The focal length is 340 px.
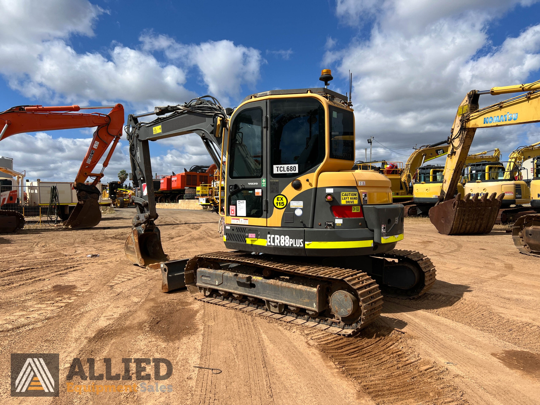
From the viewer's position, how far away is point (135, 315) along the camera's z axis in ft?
17.0

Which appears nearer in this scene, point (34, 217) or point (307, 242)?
point (307, 242)

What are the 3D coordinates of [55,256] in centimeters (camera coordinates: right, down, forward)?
(-631, 160, 996)

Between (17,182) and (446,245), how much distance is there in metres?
23.2

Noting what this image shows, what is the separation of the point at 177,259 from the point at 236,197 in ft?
16.2

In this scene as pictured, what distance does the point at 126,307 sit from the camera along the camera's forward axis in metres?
5.62

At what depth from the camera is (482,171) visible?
706 inches

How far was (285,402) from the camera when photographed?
3012 mm

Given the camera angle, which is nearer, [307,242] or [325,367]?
[325,367]

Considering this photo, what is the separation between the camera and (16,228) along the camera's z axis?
50.5 feet

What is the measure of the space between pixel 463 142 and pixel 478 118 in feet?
3.51

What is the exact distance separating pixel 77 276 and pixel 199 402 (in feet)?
19.9

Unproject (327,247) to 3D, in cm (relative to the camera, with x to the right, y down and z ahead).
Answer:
(82, 64, 481)

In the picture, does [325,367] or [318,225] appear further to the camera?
[318,225]

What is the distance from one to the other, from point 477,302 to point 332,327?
2981 millimetres

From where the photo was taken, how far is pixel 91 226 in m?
16.8

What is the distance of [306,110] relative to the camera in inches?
198

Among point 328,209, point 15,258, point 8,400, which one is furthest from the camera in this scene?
point 15,258

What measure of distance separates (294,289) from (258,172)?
186cm

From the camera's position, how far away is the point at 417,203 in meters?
21.4

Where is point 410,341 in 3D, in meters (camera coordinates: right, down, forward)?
(1.74, 1.72, 4.20)

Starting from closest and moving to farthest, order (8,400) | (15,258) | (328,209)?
(8,400) < (328,209) < (15,258)

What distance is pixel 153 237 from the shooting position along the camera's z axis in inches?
338
